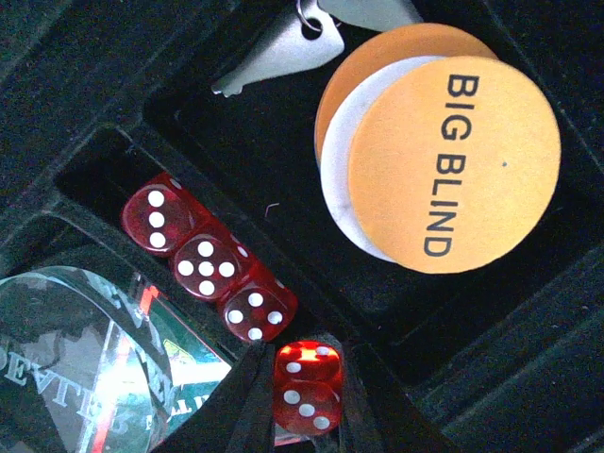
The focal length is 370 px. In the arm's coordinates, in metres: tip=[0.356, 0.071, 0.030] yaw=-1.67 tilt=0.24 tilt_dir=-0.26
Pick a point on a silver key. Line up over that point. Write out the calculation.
Silver key: pixel (281, 52)
Going straight down, the gripper lands at: (306, 357)
Gap right in the picture ~ -0.007 m
Gap up in the picture ~ 0.076 m
Picture right, in the arm's axes = (cos(yaw), sin(yaw)) = (cos(-1.67), sin(-1.67)) = (-0.099, -0.995)
Picture up, in the arm's axes = (-sin(yaw), cos(yaw)) = (0.995, -0.099)
Move = gap right * picture right + gap up * picture up = -0.007 * (-0.099, -0.995) + 0.076 * (0.995, -0.099) = (0.076, -0.001) m
Target = tip + move = (0.356, 0.071) + (0.076, -0.001) = (0.432, 0.070) m
Length of the move = sqrt(0.076**2 + (-0.001)**2) = 0.076 m
Lined up already (within 0.02 m)? 0.076 >= 0.02, so no
